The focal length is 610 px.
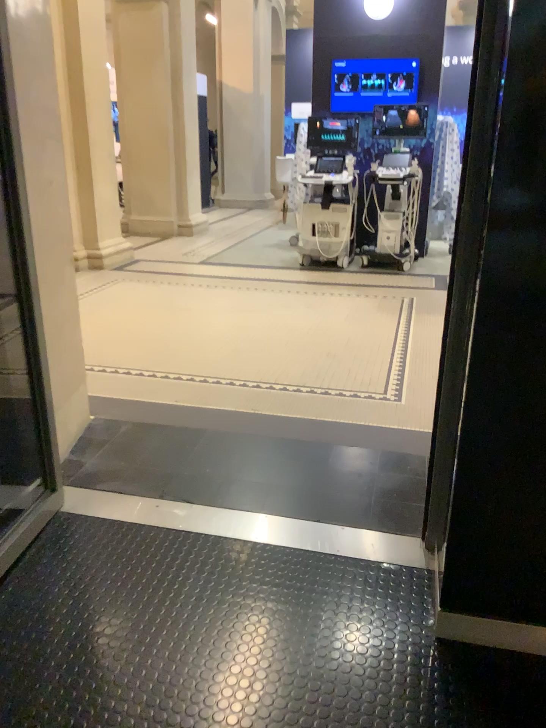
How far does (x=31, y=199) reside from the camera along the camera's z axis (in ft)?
7.72

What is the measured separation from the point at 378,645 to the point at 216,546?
635 millimetres

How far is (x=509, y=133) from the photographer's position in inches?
50.0

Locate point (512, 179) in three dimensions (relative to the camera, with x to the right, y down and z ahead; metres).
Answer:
(0.51, -0.38, 1.29)

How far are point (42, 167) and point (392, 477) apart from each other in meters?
1.88

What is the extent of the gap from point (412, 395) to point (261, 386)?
2.71 feet

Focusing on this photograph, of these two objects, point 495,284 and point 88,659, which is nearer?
point 495,284

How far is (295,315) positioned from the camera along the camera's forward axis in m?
4.82

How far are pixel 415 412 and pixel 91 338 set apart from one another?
2.35m

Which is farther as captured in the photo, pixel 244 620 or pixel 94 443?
pixel 94 443

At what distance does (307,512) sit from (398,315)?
2809mm

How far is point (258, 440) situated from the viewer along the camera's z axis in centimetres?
283

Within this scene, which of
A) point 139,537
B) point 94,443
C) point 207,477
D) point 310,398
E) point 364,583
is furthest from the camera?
point 310,398

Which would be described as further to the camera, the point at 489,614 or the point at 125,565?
the point at 125,565

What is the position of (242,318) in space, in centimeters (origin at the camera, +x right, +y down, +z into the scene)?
(-23, -29, 472)

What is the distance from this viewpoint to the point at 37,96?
2338 millimetres

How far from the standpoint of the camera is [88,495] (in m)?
2.32

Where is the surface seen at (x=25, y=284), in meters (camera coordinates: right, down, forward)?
(-0.84, -0.25, 2.08)

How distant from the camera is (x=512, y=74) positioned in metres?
1.23

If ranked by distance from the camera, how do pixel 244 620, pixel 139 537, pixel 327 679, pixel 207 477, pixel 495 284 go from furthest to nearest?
1. pixel 207 477
2. pixel 139 537
3. pixel 244 620
4. pixel 327 679
5. pixel 495 284

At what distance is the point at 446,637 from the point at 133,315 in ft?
12.0

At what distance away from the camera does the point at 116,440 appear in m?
2.80

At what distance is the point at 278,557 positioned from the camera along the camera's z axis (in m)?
2.01
